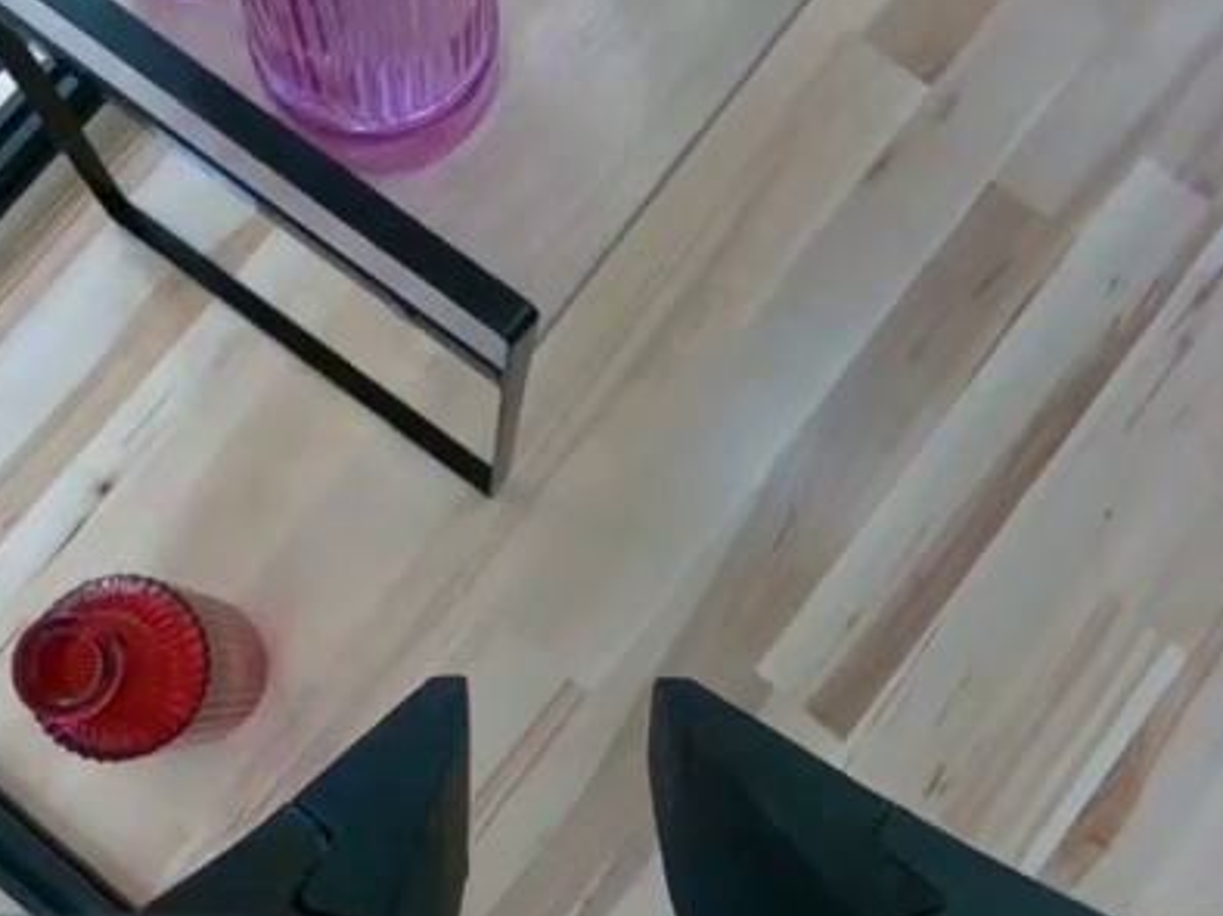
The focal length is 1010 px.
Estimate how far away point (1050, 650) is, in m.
0.40
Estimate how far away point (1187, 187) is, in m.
0.42
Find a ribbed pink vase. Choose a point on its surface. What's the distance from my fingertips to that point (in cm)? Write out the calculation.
Where the fingertips would meet: at (574, 724), depth: about 11.0 cm
Ribbed pink vase: at (374, 48), depth: about 22.3 cm
Ahead = object depth - fingertip depth = 22.3 - 11.0 = 11.3 cm
Right of the fingertips: about -3.4 cm
Down from the fingertips: about -13.1 cm
Total distance = sqrt(ahead^2 + right^2 + down^2) = sqrt(11.3^2 + (-3.4)^2 + (-13.1)^2) = 17.6 cm
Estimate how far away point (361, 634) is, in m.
0.40
